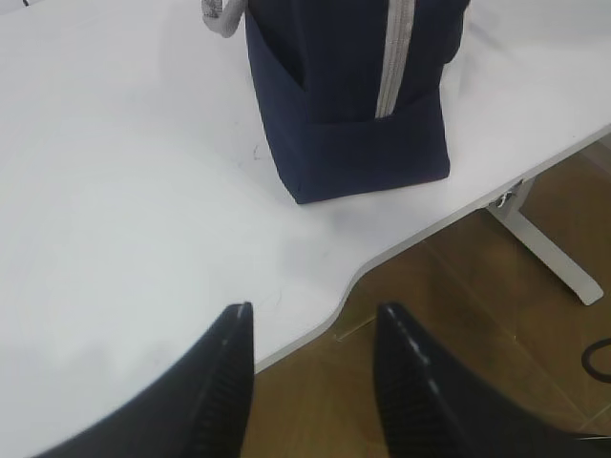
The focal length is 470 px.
> Depth to the spot at pixel 290,409, please. (in centimeters) Digits only.
101.6
> Estimate how far from the lens the white table leg at 545,253 is. (in centimeters) Digits only.
115.8
> how far away is the spot at pixel 82,210 from the camera in this shot
(in centimeters) Digits only.
42.2
> The spot at pixel 290,207 or the spot at pixel 51,433: which one is nearer the camera?
spot at pixel 51,433
